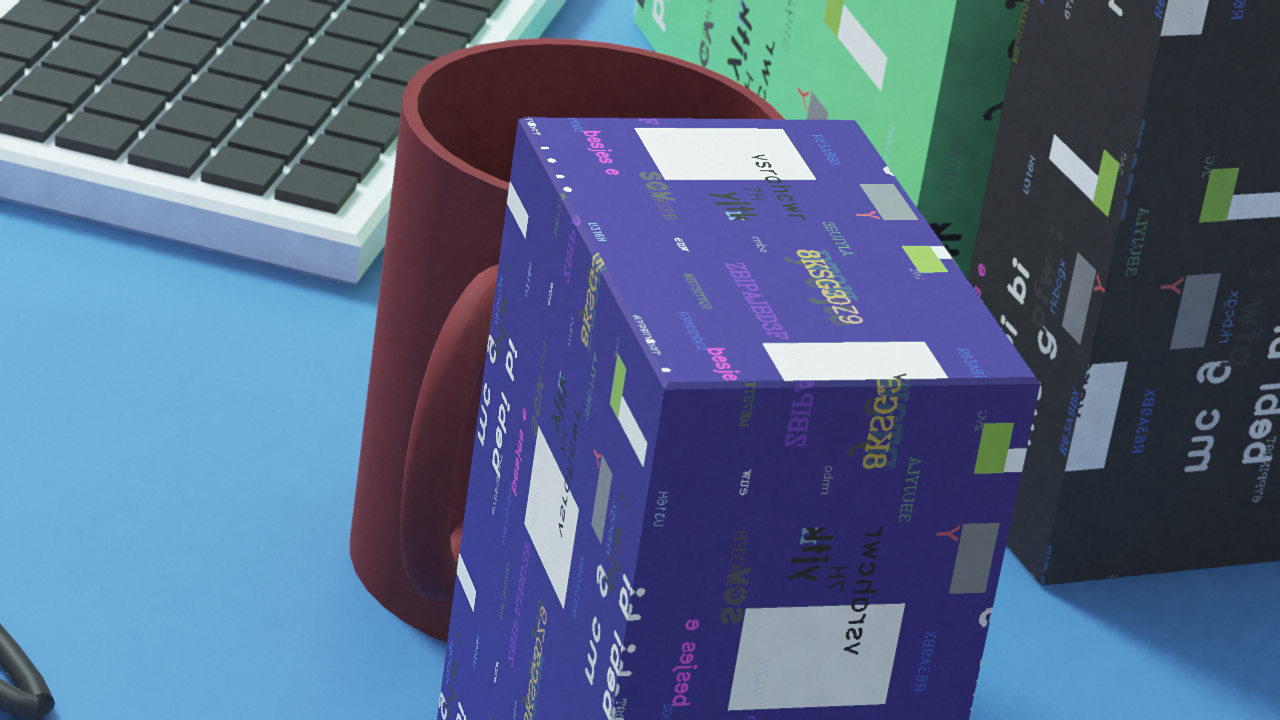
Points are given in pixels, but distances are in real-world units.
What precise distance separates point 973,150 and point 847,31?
5.8 centimetres

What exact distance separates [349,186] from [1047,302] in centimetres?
19.2

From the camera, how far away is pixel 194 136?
3.212 ft

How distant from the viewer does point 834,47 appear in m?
0.975

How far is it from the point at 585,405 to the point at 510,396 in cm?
4.5

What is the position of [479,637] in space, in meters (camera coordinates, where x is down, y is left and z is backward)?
(0.048, 0.028, -0.689)

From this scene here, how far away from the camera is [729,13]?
3.427 feet

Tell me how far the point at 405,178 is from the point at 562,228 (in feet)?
0.539

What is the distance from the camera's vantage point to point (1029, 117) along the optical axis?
2.837 feet

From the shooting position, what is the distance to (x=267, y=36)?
1035 mm

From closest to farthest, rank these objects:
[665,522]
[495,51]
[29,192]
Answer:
[665,522], [495,51], [29,192]

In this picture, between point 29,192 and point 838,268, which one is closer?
point 838,268

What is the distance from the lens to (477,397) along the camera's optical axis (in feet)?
2.608

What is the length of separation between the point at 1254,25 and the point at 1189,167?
34 millimetres

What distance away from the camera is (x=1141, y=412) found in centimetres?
86.1

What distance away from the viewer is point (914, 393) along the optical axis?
1.962ft

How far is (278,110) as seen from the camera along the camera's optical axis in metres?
0.997

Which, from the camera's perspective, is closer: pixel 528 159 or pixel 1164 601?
pixel 528 159

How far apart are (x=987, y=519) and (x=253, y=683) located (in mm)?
232

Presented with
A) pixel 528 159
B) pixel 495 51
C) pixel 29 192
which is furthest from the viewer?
pixel 29 192

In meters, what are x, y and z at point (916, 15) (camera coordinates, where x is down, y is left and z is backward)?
(-0.081, -0.065, -0.927)

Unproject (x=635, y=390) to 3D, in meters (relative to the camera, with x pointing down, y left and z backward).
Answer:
(0.005, 0.001, -0.599)
